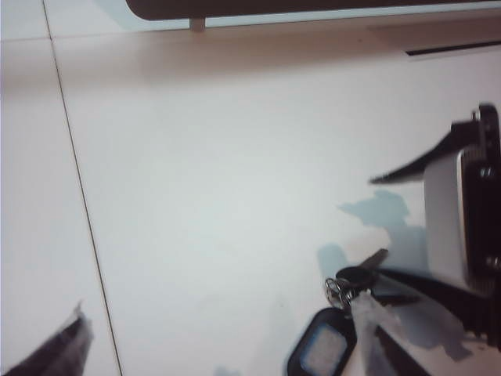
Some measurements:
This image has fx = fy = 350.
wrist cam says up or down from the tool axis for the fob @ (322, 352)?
down
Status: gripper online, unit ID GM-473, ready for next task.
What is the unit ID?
GM-473
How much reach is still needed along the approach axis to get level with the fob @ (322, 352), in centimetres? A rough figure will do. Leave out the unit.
10
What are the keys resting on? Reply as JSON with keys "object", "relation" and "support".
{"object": "keys", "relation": "on", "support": "white surface"}
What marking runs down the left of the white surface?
A thin dark line runs down the left side of the white surface.
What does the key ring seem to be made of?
The key ring seems to be made of metal.
